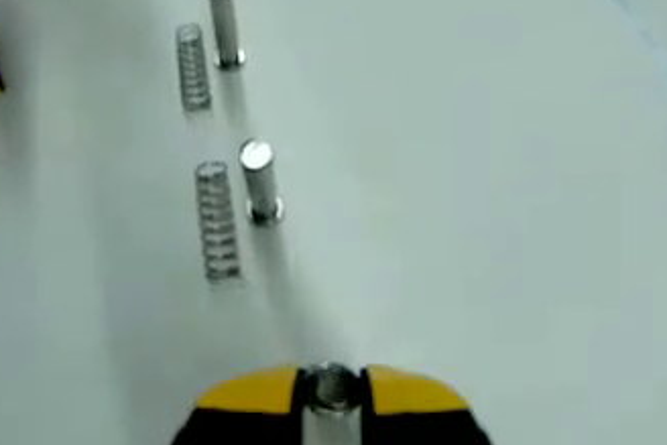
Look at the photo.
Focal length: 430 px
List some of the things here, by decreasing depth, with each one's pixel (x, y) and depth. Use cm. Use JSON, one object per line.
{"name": "metal spring", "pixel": [190, 45], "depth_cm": 22.5}
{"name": "metal spring", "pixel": [216, 222], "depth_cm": 18.8}

